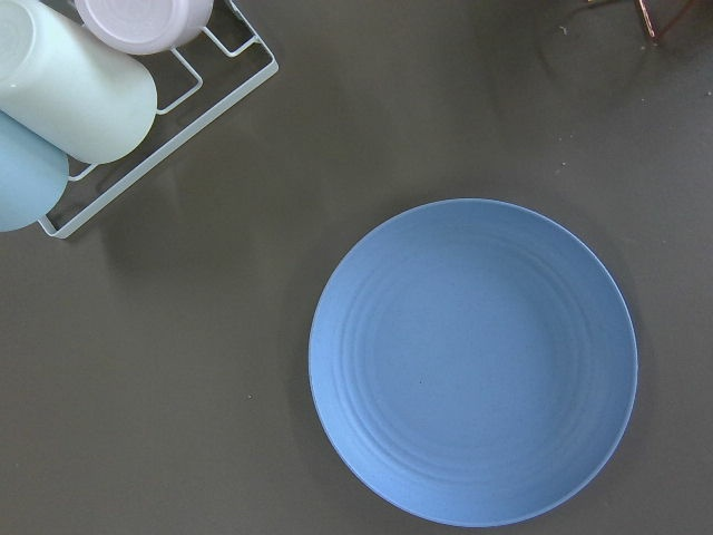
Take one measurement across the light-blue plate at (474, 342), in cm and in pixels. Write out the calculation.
Actual size ≈ 22.7 cm
Edges: (310, 362), (636, 362)
Size in pixels = 636 − 310 = 326 px
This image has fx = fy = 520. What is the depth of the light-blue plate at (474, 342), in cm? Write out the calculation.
Distance from the camera = focal length × actual size ÷ size in pixels = 520 × 22.7 ÷ 326 = 36.2 cm
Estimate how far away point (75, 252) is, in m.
0.421
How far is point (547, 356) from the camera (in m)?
0.379
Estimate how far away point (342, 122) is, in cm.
41.2
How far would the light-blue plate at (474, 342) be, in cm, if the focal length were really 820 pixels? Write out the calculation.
Distance from the camera = focal length × actual size ÷ size in pixels = 820 × 22.7 ÷ 326 = 57.1 cm
